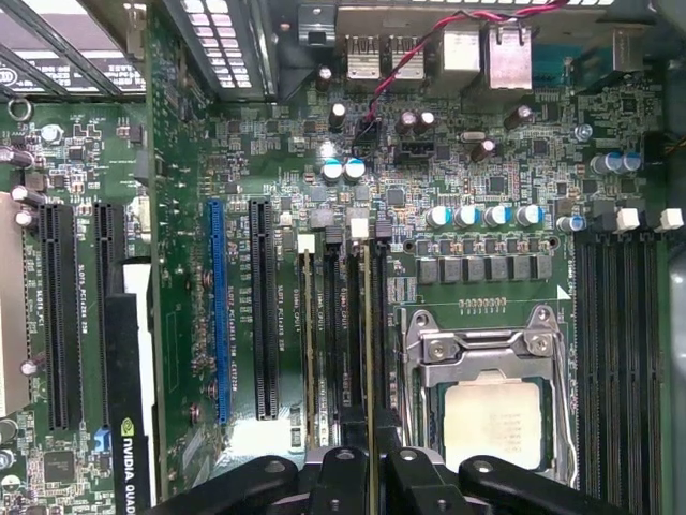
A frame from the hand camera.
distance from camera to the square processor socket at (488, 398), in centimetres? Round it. ~18 centimetres
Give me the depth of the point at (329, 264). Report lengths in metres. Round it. ~0.18 metres
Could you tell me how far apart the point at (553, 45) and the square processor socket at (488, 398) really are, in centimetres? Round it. ~15 centimetres
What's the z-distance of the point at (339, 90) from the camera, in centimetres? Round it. ~18 centimetres
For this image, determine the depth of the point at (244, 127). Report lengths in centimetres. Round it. ~18 centimetres
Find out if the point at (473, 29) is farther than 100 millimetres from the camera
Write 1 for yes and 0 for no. 1
